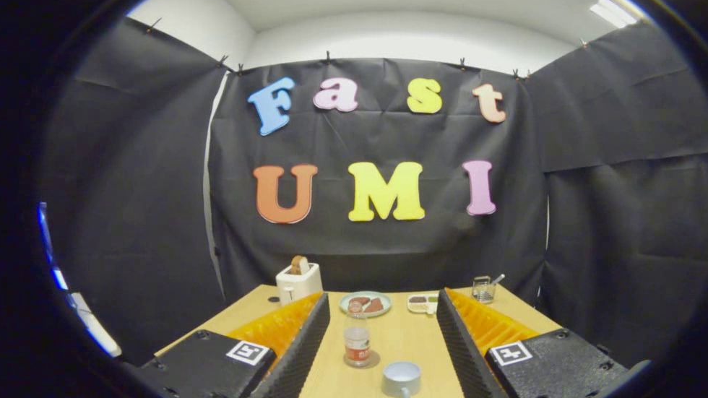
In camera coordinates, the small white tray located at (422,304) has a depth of 783 millimetres.
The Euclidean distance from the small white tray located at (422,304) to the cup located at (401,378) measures 504 millimetres.
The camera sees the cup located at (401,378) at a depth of 315 millimetres.
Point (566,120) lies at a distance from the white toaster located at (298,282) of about 1553 millimetres.
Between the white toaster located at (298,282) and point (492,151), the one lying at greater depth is point (492,151).
